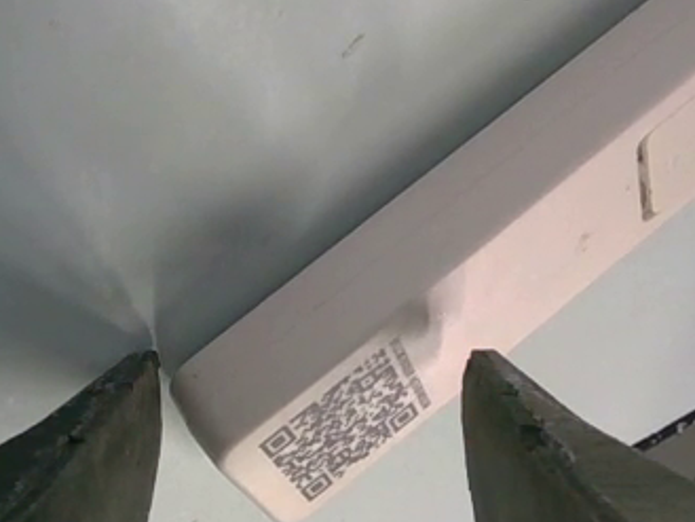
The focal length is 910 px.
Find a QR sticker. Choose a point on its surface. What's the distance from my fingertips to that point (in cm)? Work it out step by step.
Where the fingertips would meet: at (307, 371), depth ≈ 14.9 cm
QR sticker: at (332, 434), depth ≈ 15.2 cm
Forward = object depth - fingertip depth = 15.2 - 14.9 = 0.3 cm
Right of the fingertips ≈ 0.4 cm
Down from the fingertips ≈ 1.1 cm
Distance = √(forward² + right² + down²) = √(0.3² + 0.4² + 1.1²) = 1.2 cm
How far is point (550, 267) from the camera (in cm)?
15.9
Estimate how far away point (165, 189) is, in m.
0.13
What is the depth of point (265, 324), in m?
0.15
